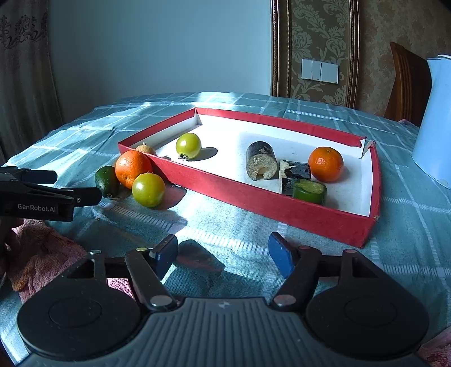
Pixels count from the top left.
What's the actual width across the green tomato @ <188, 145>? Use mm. about 34 mm
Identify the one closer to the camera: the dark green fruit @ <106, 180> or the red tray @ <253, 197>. the red tray
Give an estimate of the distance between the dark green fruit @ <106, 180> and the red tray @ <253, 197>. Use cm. about 16.2 cm
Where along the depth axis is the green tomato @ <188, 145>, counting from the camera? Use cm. about 26.3 cm
